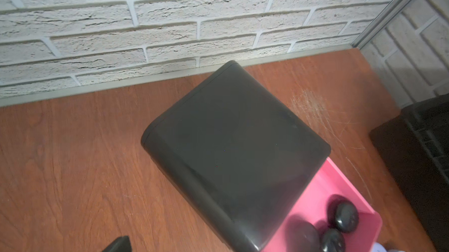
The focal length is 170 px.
1. How much more must the gripper move forward for its fingers to be level with the black case near <240, 155>?
123 mm
2. Relative to where the hand is now, is the black case near <240, 155> left or right?
right
